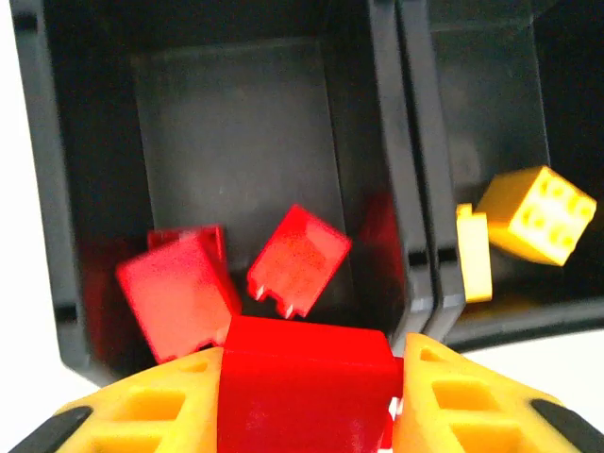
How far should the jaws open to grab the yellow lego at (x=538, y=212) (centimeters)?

roughly 4.9 cm

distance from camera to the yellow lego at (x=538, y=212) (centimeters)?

roughly 16.5 cm

